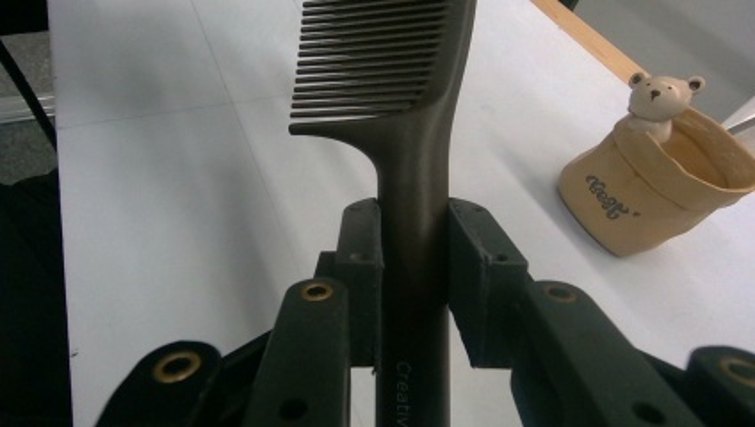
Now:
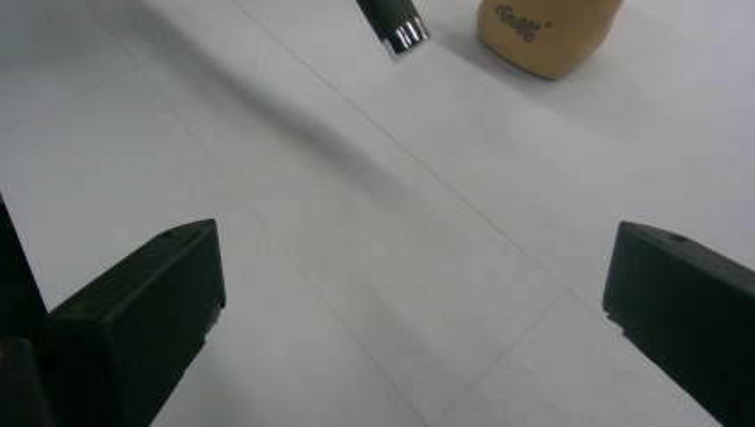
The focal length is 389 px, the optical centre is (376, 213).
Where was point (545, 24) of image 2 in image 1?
[634, 212]
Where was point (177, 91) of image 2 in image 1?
[261, 143]
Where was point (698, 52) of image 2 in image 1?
[751, 273]
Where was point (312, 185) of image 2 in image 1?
hidden
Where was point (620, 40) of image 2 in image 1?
[682, 235]
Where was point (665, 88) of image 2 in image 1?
[718, 300]
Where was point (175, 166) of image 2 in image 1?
[240, 223]
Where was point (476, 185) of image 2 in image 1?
hidden
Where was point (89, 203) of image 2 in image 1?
[143, 235]
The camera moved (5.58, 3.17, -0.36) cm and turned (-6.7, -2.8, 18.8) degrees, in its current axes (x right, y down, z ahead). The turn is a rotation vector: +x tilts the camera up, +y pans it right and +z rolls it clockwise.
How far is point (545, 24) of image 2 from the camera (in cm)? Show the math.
Same point in image 1: (634, 212)
Lens distortion: small
With the camera's turn undone = (634, 212) rotated by (6.7, 2.8, -18.8) degrees = (645, 75)
Shift in x = 645 − 545 = 100 px
Pixels from centre = 645 − 376 = 269 px
Depth = (focal length × move right − pixels from centre × move ahead) ÷ shift = (389 × 5.58 − 269 × (-0.36)) ÷ 100 = (2170.62 − (-96.84)) ÷ 100 = 2267.46 ÷ 100 = 22.7 cm
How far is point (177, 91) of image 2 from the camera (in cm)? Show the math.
Same point in image 1: (261, 143)
Lens distortion: small
With the camera's turn undone = (261, 143) rotated by (6.7, 2.8, -18.8) degrees = (255, 136)
Shift in x = 255 − 177 = 78 px
Pixels from centre = 255 − 376 = -121 px
Depth = (focal length × move right − pixels from centre × move ahead) ÷ shift = (389 × 5.58 − (-121) × (-0.36)) ÷ 78 = (2170.62 − 43.56) ÷ 78 = 2127.06 ÷ 78 = 27.3 cm
